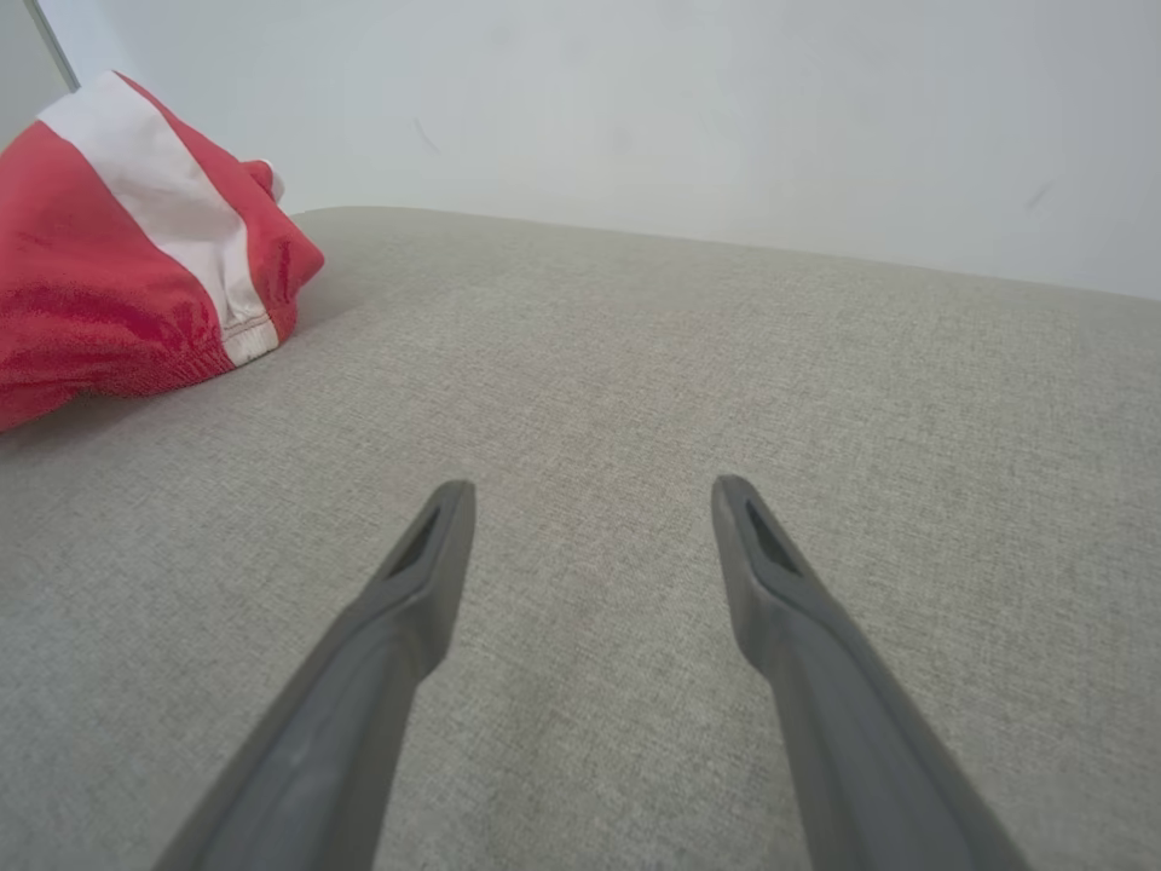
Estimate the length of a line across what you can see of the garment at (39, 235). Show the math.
True size ≈ 10.6 cm
Opposite edges: (10, 143), (91, 393)
Apparent size = √((91 - 10)² + (393 - 143)²) = 263 px
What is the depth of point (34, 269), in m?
0.215
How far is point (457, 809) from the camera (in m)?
0.128
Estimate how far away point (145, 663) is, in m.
0.170
